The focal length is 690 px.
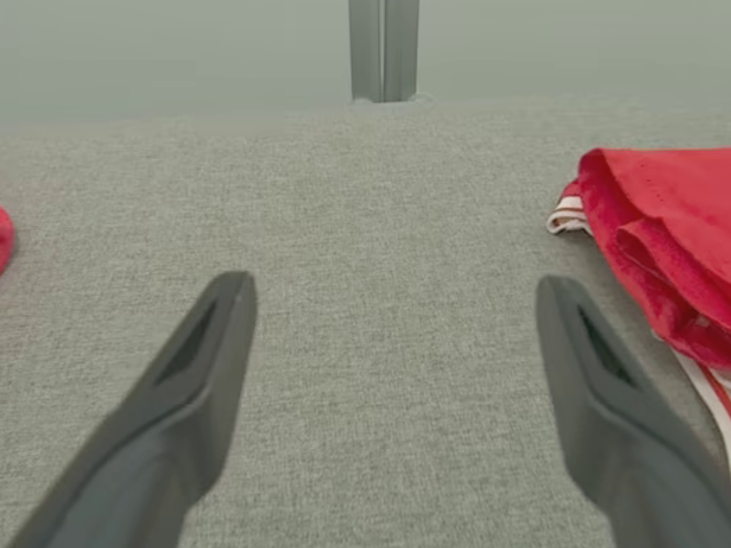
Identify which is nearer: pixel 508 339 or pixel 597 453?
pixel 597 453

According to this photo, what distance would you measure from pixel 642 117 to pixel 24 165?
0.358m

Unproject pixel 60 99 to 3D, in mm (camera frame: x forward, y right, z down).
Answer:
(718, -324, -186)

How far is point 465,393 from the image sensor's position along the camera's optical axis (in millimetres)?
225

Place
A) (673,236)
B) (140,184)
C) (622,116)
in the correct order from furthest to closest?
1. (622,116)
2. (140,184)
3. (673,236)

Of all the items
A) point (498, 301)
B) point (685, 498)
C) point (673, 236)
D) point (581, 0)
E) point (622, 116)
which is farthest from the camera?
point (581, 0)

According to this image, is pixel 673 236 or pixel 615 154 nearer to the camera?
pixel 673 236

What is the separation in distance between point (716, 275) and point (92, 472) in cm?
20.4

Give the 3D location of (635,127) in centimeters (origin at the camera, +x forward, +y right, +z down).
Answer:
(39.0, 15.7, -8.6)

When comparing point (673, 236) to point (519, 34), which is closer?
point (673, 236)

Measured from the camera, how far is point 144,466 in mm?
71

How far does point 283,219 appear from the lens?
30.8 centimetres

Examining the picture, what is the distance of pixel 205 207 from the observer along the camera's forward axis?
1.052ft

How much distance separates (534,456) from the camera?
206 millimetres

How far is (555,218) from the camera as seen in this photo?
11.51 inches

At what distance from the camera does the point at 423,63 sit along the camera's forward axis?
0.750 metres

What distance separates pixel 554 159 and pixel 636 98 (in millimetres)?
133

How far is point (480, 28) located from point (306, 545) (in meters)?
0.662

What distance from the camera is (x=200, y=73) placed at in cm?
72.3

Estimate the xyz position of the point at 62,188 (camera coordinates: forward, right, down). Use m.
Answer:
(0.342, -0.153, -0.043)

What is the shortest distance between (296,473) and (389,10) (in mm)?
612

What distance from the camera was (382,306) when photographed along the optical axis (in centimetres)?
25.9

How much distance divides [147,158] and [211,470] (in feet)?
1.036
